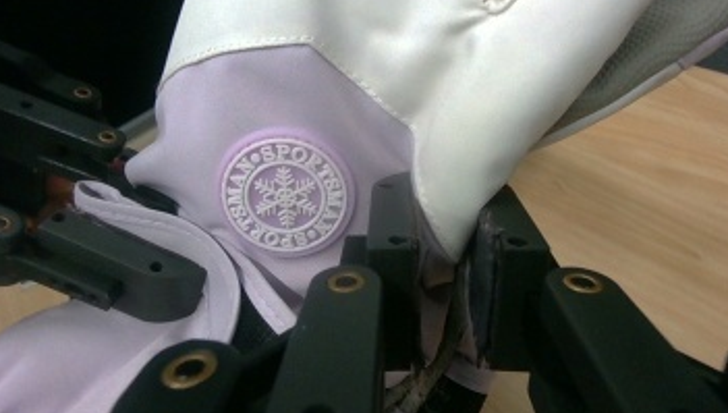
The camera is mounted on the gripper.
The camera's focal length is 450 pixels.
Question: Range to the round snowflake badge at (x=285, y=194)? A rough figure will do. Tell me briefly.
Answer: The round snowflake badge at (x=285, y=194) sits about 4 inches away.

Question: depth of the spot at pixel (x=467, y=94)
A rough figure will do. Tell me briefly.
Answer: Around 3 inches.

Question: Depth check: which is nearer the camera, the spot at pixel (x=140, y=301) or the spot at pixel (x=54, y=98)? Tell me briefly.
Answer: the spot at pixel (x=140, y=301)

